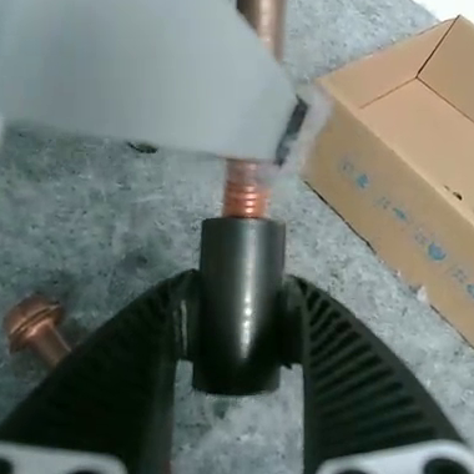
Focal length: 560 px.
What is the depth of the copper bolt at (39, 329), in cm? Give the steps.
Real span ~ 1.9 cm
Opposite edges: (5, 315), (64, 339)
Span in the image = sqrt((64 - 5)**2 + (339 - 315)**2) = 64 px
Distance from the camera = focal length * real span / span in the image = 560 * 1.9 / 64 = 16.6 cm
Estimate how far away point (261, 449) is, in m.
0.186
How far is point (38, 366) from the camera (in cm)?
18.0
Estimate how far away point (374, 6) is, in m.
0.427
